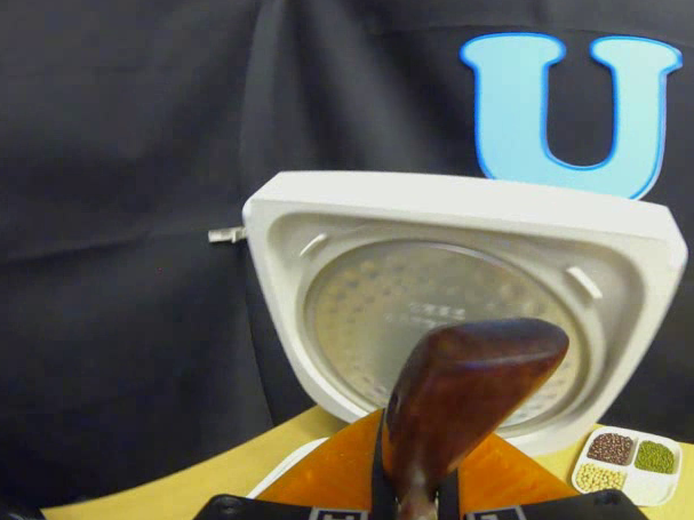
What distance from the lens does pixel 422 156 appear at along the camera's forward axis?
0.584m

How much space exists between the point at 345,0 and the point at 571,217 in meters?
0.684

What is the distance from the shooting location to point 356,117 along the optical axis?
61.3cm

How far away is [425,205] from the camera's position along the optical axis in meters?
0.160

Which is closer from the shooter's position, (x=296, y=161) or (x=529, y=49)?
(x=529, y=49)

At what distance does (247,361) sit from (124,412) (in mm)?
413

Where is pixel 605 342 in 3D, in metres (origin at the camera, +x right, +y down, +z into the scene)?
(0.128, 0.049, 0.148)

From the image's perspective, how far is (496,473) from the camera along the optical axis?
0.264 feet

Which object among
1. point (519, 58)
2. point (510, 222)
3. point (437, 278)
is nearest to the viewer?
point (510, 222)

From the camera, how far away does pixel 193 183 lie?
842mm

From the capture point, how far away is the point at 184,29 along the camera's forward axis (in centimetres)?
68.3

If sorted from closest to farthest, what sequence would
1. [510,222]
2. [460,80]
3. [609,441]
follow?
1. [510,222]
2. [609,441]
3. [460,80]

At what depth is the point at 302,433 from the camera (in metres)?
0.447

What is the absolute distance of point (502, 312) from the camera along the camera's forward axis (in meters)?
0.176

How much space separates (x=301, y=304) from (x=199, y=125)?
76.4 centimetres

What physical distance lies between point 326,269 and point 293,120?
594 mm

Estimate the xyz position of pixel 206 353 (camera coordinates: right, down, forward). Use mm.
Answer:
(-382, 279, 904)

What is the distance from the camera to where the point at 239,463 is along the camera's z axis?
384 mm

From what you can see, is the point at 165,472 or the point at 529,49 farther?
the point at 165,472

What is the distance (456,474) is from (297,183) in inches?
6.98

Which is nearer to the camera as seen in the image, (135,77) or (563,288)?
(563,288)

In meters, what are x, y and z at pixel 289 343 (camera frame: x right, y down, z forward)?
(-0.043, 0.069, 0.263)

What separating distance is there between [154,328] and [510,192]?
889 mm
